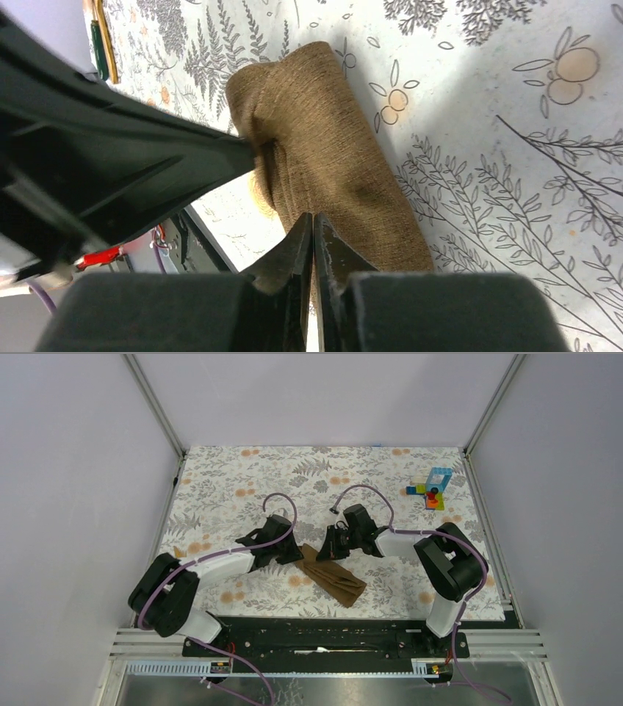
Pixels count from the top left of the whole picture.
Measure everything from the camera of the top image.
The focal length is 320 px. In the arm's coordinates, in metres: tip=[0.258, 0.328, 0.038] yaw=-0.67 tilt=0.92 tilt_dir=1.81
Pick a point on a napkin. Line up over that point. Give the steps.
Napkin: at (323, 139)
Going straight down, the gripper lands at: (358, 198)
Error right in the picture ≈ -0.003 m
Error up in the picture ≈ 0.036 m
Picture right, in the arm's axes = (cos(yaw), sin(yaw)) = (cos(-0.67), sin(-0.67)) = (0.784, -0.621)
Picture up, in the arm's axes = (-sin(yaw), cos(yaw)) = (0.621, 0.784)
Move = error right × picture right + error up × picture up = -0.003 × (0.784, -0.621) + 0.036 × (0.621, 0.784) = (0.020, 0.030) m
Target = tip + move = (0.258, 0.328) + (0.020, 0.030) = (0.278, 0.358) m
Length of the move = √(0.020² + 0.030²) = 0.036 m
Lined up to begin with (within 0.02 m)? 0.036 ≥ 0.02, so no
